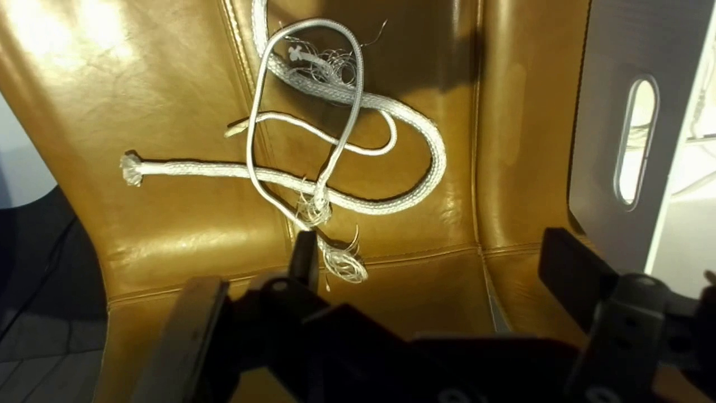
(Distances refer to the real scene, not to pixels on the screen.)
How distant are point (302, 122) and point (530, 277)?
293 mm

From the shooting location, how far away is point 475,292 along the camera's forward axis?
1.384 ft

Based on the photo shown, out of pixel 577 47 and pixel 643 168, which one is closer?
pixel 643 168

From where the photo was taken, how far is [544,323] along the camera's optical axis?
1.359 ft

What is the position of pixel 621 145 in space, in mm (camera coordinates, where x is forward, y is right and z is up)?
(323, 208, 44)

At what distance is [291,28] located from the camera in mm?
360

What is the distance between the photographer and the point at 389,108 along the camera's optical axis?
388 mm

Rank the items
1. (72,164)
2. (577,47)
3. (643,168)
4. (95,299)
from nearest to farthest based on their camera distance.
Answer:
(643,168)
(577,47)
(72,164)
(95,299)

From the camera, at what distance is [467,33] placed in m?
0.36

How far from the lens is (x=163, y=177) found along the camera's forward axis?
1.383ft

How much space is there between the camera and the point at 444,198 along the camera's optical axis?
43.6 cm

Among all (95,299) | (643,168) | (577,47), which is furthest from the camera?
(95,299)

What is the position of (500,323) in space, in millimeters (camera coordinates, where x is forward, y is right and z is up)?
(426, 149, -127)

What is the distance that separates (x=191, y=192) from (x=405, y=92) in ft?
0.80

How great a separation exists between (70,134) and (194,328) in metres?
0.39

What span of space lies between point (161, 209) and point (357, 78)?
0.25 meters

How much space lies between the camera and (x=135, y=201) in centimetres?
43.1

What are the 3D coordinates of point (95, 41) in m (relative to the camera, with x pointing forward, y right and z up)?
(0.359, -0.229, 0.140)

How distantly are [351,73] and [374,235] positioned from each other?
6.88 inches

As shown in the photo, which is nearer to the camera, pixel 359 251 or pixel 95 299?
pixel 359 251

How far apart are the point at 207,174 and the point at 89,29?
158 mm

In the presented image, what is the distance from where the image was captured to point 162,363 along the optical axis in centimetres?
8.6
